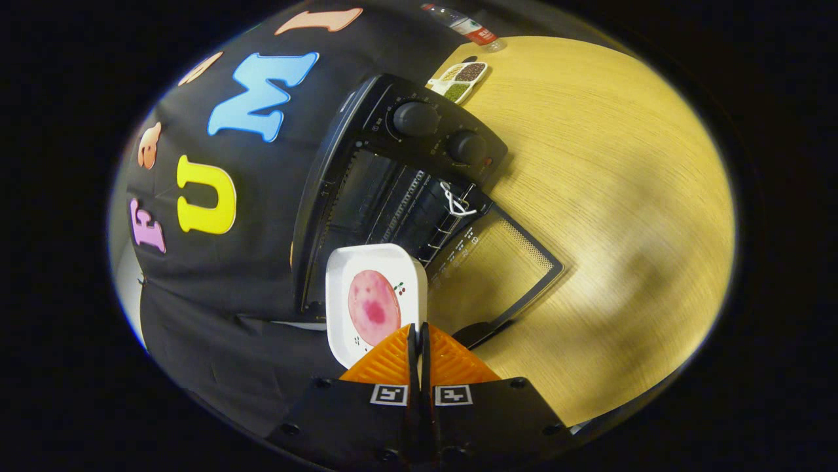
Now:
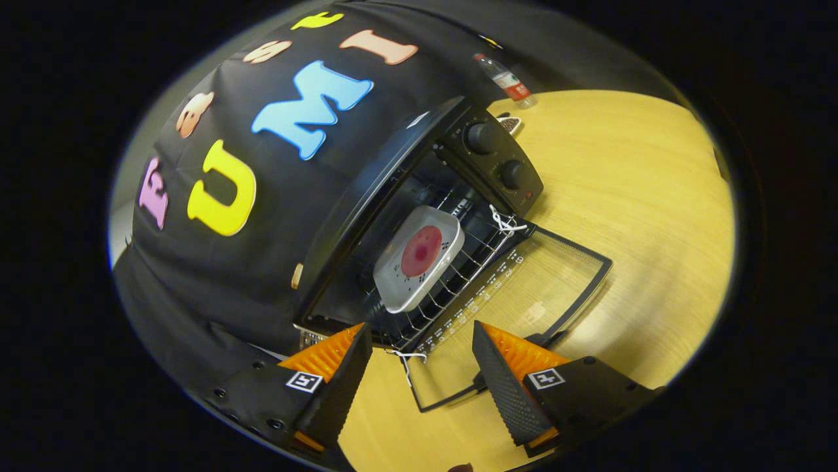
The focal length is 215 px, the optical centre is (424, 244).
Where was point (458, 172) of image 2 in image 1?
[395, 159]
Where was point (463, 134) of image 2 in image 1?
[386, 122]
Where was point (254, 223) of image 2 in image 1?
[243, 213]
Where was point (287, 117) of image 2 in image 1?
[239, 110]
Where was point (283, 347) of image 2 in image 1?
[304, 313]
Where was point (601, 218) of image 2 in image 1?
[573, 191]
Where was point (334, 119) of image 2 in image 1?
[287, 97]
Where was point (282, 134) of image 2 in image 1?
[239, 126]
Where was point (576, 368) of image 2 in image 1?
on the gripper
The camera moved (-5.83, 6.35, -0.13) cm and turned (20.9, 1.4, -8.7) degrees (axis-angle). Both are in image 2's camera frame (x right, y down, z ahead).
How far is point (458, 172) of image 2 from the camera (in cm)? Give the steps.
In image 1: (395, 159)
Lens distortion: too large to triangulate
Depth by eye ≈ 20.9 cm
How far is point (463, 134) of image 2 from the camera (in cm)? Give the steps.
In image 1: (386, 122)
Lens distortion: too large to triangulate
Depth by eye ≈ 18.0 cm
